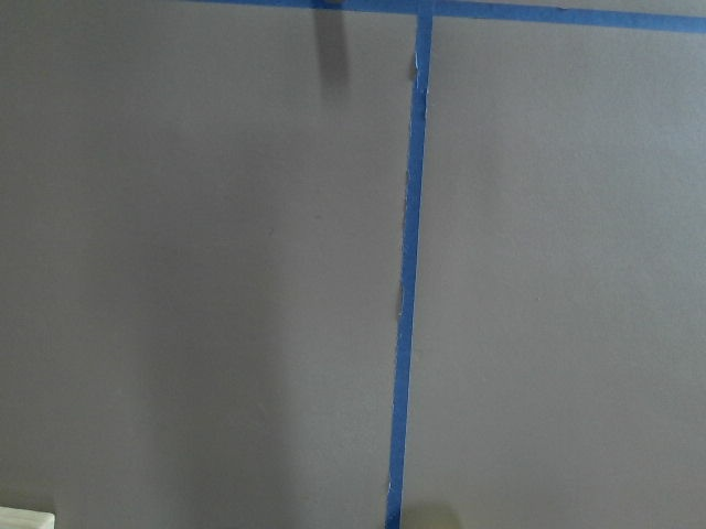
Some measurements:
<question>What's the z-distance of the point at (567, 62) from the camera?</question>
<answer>About 13.1 inches.</answer>
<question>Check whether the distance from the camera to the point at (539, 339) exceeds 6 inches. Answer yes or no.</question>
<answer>Yes.</answer>
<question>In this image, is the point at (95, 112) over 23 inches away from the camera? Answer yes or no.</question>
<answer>No.</answer>
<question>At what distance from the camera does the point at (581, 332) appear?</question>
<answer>About 13.7 inches.</answer>
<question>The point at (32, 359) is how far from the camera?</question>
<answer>About 13.4 inches.</answer>
